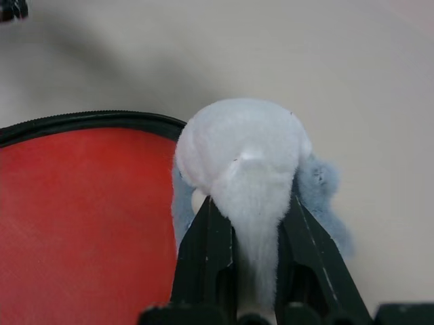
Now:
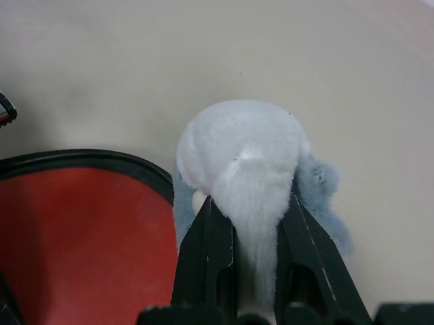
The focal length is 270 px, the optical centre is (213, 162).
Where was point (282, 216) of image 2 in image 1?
on the gripper
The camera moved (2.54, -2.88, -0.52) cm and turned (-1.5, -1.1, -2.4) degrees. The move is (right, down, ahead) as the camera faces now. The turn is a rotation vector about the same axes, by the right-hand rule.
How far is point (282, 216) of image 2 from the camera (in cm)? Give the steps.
In image 1: it moves with the camera, so can't triangulate
Depth by eye ≈ 7.0 cm
